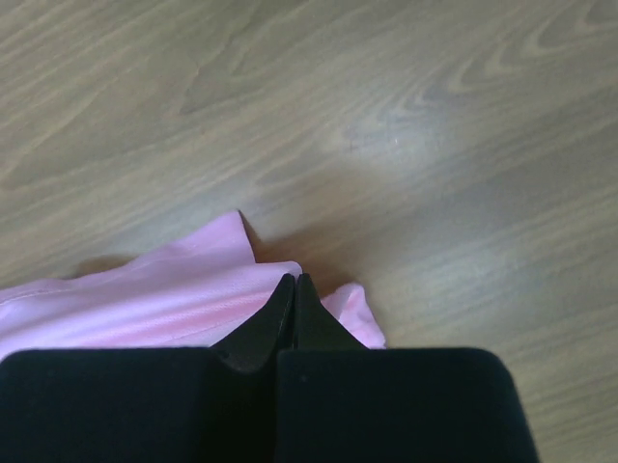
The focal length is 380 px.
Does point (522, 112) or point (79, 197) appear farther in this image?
point (79, 197)

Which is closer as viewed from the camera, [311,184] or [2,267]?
[311,184]

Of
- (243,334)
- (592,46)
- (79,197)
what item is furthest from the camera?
(79,197)

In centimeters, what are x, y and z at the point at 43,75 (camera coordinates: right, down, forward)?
(-16.5, -9.8, 23.4)

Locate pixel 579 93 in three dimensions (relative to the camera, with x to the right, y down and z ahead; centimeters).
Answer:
(15.0, -7.9, 21.0)

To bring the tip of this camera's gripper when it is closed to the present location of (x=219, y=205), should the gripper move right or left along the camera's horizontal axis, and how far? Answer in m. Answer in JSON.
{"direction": "left", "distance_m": 0.051}

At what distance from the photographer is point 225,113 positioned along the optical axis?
0.228 metres

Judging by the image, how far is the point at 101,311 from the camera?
0.232 m

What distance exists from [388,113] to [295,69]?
2.34 inches

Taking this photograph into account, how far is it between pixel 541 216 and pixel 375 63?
0.430 feet

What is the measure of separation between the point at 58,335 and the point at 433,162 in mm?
252

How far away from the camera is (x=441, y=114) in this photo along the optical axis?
0.218 meters

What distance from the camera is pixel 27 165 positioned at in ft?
0.797

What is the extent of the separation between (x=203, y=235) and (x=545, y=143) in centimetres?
20.9

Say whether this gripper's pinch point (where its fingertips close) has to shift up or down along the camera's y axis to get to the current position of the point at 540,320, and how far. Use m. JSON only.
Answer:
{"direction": "down", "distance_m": 0.033}

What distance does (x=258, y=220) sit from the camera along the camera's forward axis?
0.772 ft

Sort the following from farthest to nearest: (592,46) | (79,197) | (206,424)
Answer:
(79,197), (592,46), (206,424)

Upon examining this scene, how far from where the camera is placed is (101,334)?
23.5 cm

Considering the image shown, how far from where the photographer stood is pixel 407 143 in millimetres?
221

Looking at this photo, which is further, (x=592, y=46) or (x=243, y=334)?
(x=592, y=46)

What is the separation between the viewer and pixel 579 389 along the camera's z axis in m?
0.233

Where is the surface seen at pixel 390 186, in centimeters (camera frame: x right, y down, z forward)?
(4.7, -2.8, 22.6)

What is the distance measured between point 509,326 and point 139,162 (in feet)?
0.817

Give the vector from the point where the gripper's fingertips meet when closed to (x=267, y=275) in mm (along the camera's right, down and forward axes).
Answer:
(-20, 5, 76)

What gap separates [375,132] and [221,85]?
0.312ft

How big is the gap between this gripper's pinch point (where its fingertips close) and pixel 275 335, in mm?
60

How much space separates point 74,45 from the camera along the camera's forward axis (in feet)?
0.753
